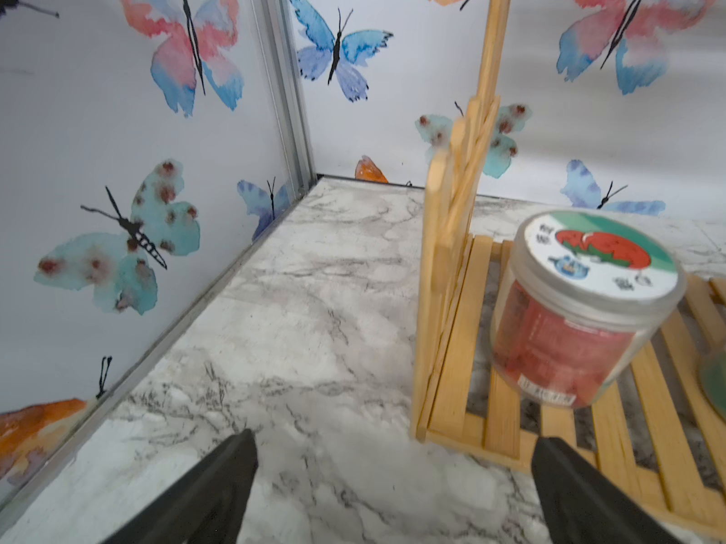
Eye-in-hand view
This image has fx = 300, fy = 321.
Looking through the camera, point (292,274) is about 0.322 metres away.
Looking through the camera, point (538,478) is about 0.086 metres away.
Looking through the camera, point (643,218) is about 0.353 metres away.
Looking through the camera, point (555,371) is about 0.162 metres away.
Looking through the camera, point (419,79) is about 0.399 metres away.
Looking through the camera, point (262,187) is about 0.467 metres away.
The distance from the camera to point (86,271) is 0.290 metres.
